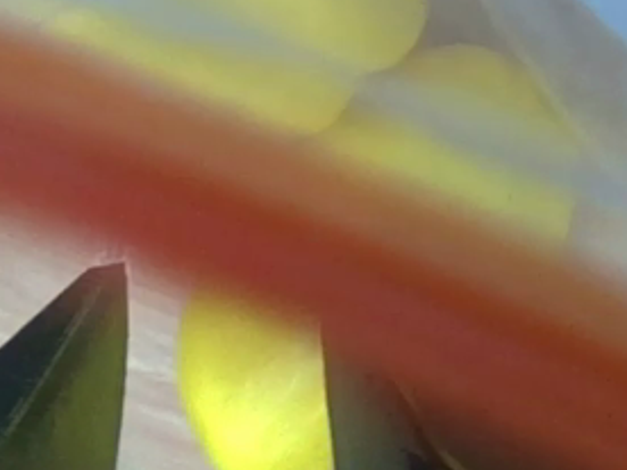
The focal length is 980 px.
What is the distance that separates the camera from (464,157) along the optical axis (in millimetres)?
244

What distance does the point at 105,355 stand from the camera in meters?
0.125

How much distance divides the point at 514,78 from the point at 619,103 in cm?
2.4

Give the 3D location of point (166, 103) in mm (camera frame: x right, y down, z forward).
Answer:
(-39, -35, 258)

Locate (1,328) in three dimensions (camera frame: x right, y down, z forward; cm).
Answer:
(-10.6, 3.1, 32.5)

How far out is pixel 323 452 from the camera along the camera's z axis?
0.760 feet

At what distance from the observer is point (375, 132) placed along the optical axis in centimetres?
24.7

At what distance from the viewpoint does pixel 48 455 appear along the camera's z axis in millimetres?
87

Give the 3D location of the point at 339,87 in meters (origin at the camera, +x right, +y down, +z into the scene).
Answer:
(0.006, -0.037, 0.244)

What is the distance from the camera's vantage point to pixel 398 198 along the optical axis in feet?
0.829

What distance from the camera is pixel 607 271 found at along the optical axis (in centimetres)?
24.8

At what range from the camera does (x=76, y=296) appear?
0.427 feet

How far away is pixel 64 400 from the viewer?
0.095m

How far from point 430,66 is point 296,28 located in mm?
34
